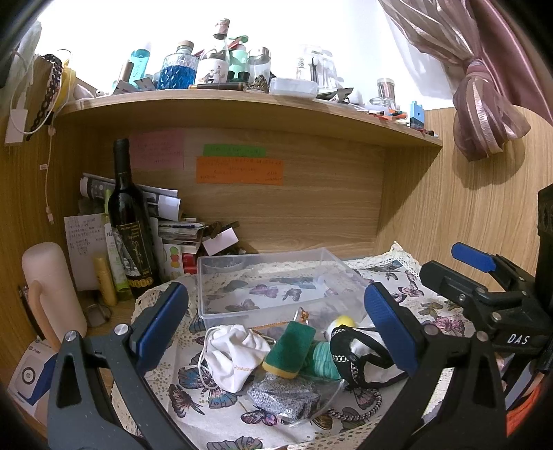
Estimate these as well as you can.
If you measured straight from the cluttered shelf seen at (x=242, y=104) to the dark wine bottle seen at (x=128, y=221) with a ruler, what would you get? Around 242mm
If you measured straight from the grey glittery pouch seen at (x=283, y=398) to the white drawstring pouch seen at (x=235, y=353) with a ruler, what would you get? Around 70mm
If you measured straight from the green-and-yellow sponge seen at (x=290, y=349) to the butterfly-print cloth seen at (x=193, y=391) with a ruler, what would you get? Around 125mm
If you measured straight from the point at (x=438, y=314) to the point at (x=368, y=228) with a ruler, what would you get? Around 356mm
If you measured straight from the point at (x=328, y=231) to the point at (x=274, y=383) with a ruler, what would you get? Around 453mm
